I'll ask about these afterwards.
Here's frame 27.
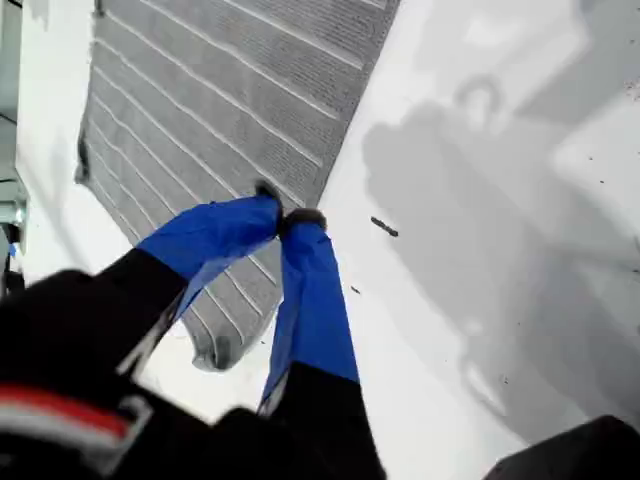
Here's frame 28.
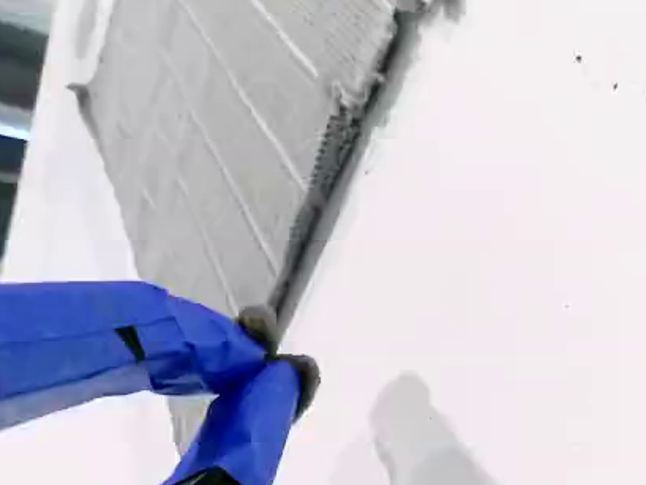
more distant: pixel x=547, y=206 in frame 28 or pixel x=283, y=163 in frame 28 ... pixel x=283, y=163 in frame 28
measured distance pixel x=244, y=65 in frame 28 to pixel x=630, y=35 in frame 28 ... 130 millimetres
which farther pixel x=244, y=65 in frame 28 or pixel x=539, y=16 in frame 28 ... pixel x=244, y=65 in frame 28
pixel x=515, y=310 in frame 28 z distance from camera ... 114 millimetres
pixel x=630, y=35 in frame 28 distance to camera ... 105 millimetres
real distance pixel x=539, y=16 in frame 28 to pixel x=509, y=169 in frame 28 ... 26 millimetres
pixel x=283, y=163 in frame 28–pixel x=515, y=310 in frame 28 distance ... 87 millimetres
